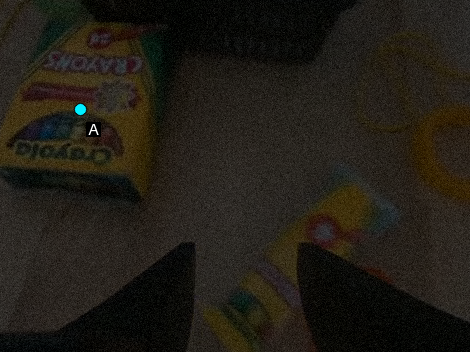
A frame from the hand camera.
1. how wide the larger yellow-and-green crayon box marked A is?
76 millimeters
